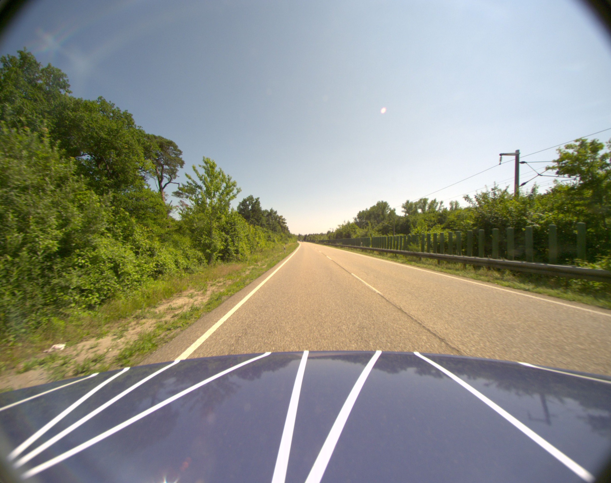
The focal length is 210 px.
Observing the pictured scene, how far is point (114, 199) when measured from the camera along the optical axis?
20745 millimetres

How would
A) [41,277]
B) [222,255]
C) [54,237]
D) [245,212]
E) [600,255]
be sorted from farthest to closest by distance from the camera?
1. [245,212]
2. [222,255]
3. [600,255]
4. [54,237]
5. [41,277]

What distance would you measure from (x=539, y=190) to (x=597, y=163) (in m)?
4.24

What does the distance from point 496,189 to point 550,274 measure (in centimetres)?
706

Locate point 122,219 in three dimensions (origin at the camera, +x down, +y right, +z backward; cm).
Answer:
(-80, -612, -714)

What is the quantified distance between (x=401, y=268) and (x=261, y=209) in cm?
5943

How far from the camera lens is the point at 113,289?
18.6 ft

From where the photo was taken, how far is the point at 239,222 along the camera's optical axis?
726 inches

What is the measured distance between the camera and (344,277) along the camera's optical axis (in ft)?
31.5

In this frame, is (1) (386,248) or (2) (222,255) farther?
(1) (386,248)

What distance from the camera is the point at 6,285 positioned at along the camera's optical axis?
3.98 meters

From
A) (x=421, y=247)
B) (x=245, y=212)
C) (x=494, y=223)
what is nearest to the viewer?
(x=494, y=223)

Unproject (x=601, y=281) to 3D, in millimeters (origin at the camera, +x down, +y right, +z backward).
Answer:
(904, 7174, -5228)

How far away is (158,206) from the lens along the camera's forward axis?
25.7 m

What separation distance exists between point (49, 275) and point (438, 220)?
80261 millimetres

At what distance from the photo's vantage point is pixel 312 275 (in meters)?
10.7

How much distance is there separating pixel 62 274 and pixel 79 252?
850mm

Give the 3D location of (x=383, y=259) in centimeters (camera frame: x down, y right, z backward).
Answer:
(126, 642, -1789)

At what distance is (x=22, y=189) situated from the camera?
4.29 metres

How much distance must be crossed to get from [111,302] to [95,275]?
2.88 feet

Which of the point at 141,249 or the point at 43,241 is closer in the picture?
the point at 43,241

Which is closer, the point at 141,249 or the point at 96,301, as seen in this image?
the point at 96,301

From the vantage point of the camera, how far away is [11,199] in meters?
4.12
